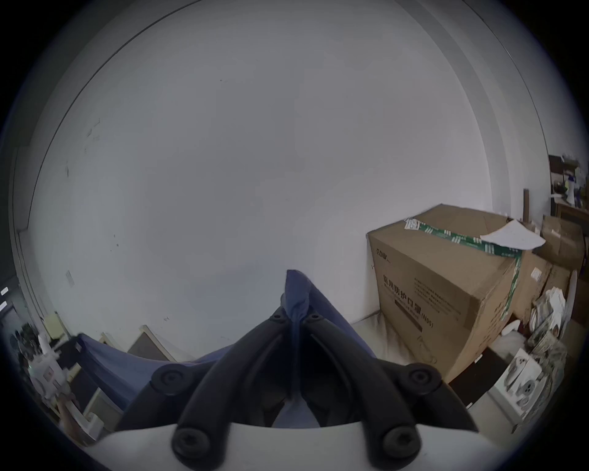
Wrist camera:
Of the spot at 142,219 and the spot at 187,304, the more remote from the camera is the spot at 187,304.
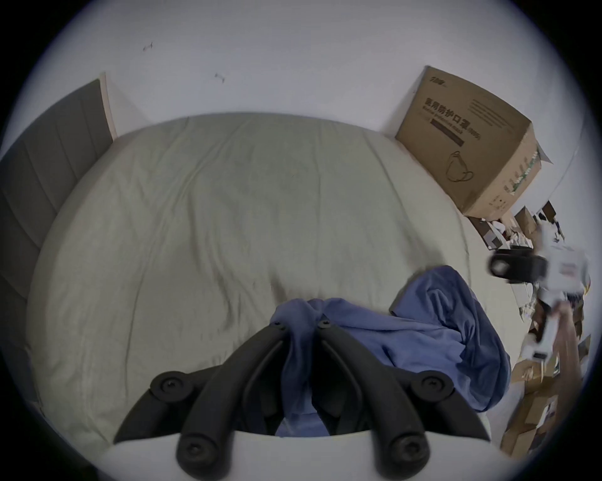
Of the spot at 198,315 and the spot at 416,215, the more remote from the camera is the spot at 416,215.
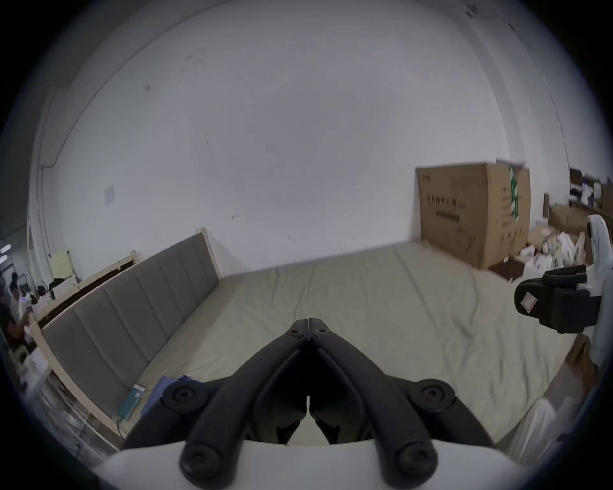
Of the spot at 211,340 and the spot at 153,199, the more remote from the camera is the spot at 153,199.
